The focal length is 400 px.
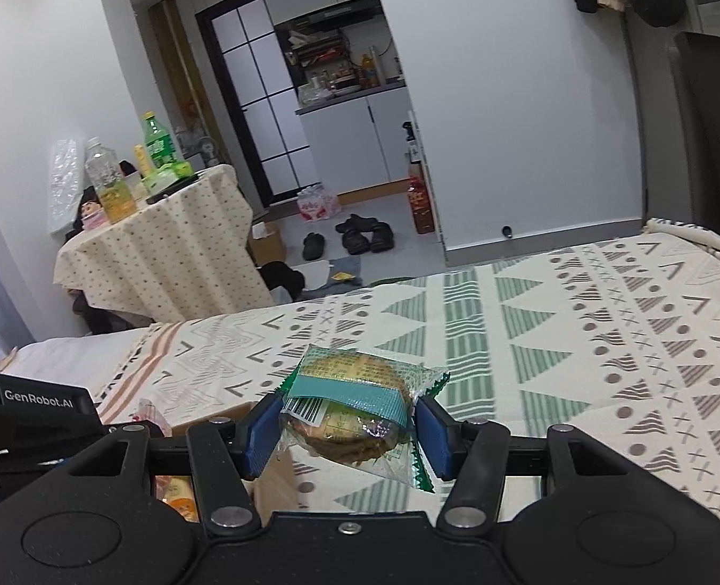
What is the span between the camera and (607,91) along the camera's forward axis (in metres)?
1.145

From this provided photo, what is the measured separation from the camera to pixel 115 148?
1.482m

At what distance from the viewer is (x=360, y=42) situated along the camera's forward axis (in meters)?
2.581

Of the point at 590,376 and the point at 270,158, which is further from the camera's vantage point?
the point at 270,158

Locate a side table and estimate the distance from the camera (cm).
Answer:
(152, 259), 84.6 cm

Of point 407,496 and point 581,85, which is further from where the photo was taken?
point 581,85

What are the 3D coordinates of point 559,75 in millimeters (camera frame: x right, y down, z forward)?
(730, -797, 1165)

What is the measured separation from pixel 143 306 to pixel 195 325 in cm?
28.0

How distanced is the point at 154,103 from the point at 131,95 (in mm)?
188

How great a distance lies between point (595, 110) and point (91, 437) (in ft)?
5.398

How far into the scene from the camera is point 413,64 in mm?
1254

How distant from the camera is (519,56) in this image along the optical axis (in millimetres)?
1161

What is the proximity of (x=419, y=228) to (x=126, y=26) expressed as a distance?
181.2cm

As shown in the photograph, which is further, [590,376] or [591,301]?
[591,301]

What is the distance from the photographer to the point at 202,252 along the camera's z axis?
89.8cm

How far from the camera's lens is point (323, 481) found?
35.6 centimetres

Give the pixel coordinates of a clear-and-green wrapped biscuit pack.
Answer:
(354, 409)

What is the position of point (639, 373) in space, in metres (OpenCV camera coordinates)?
(0.298, 0.083, 0.339)

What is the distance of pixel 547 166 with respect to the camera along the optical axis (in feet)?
4.446
